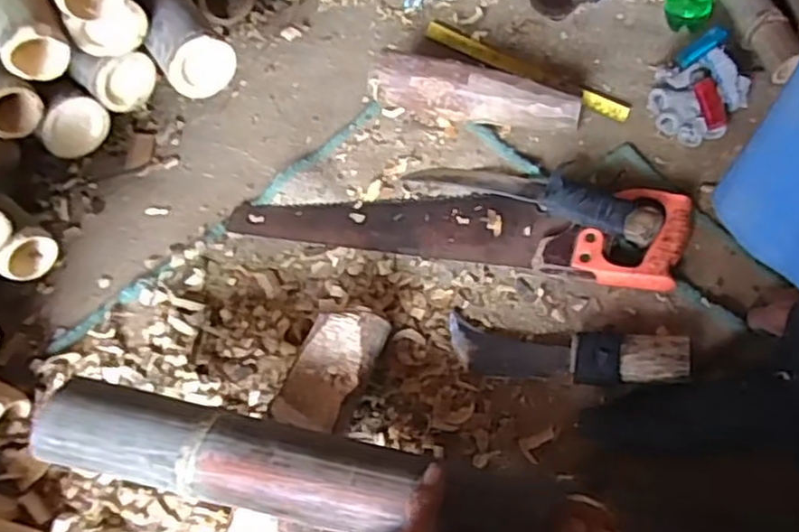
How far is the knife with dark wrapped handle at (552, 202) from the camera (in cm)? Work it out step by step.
Endpoints: (409, 172), (652, 243)
Actual size ≈ 27.9 cm
Size in the image = √((652 - 409)² + (243 - 172)²) = 253 px
Focal length ≈ 710 px
Distance from the camera = focal length × actual size / size in the image = 710 × 27.9 / 253 = 78.3 cm
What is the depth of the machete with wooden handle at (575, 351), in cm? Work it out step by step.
Endpoints: (450, 342), (691, 368)
Actual size ≈ 23.5 cm
Size in the image = √((691 - 450)² + (368 - 342)²) = 242 px
Distance from the camera = focal length × actual size / size in the image = 710 × 23.5 / 242 = 68.9 cm
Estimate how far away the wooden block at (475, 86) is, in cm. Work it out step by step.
Endpoints: (369, 74), (580, 116)
Actual size ≈ 25.5 cm
Size in the image = √((580 - 369)² + (116 - 74)²) = 215 px
Distance from the camera = focal length × actual size / size in the image = 710 × 25.5 / 215 = 84.2 cm
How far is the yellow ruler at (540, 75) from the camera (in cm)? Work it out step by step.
Endpoints: (426, 27), (628, 116)
Actual size ≈ 27.8 cm
Size in the image = √((628 - 426)² + (116 - 27)²) = 221 px
Distance from the camera = focal length × actual size / size in the image = 710 × 27.8 / 221 = 89.3 cm
